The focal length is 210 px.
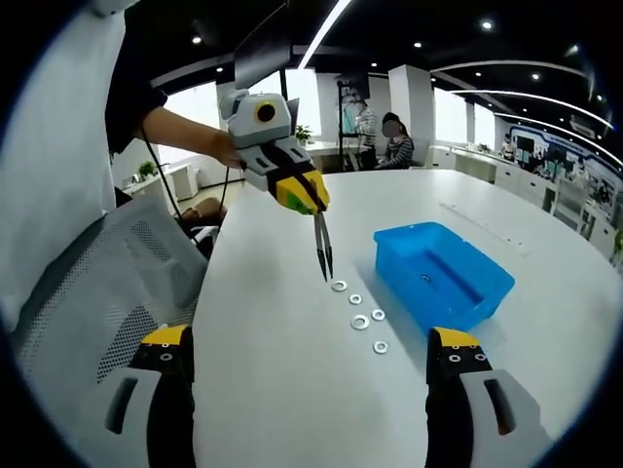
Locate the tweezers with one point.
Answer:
(323, 248)

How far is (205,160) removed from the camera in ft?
12.509

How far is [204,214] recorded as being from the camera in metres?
0.951

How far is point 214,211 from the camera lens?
100.3cm

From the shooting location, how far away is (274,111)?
208mm

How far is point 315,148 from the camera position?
2307 mm

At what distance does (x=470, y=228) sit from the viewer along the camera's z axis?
353 millimetres

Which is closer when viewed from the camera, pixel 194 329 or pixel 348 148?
pixel 194 329

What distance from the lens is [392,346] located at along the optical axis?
168 mm

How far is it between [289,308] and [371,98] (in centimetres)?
503.4

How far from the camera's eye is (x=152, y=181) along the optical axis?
2.275 m

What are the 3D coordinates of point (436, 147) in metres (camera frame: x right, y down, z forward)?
(2.163, -1.577, 2.868)

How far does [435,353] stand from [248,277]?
0.253 m

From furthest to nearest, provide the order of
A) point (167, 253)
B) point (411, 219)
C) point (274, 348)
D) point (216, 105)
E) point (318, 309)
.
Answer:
point (216, 105), point (411, 219), point (167, 253), point (318, 309), point (274, 348)

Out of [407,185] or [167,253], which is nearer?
[167,253]

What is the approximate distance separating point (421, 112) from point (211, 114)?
445.1 cm

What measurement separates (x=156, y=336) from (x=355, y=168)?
2.499m

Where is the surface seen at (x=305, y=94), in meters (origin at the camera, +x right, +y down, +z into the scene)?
(-0.157, -3.096, 3.648)
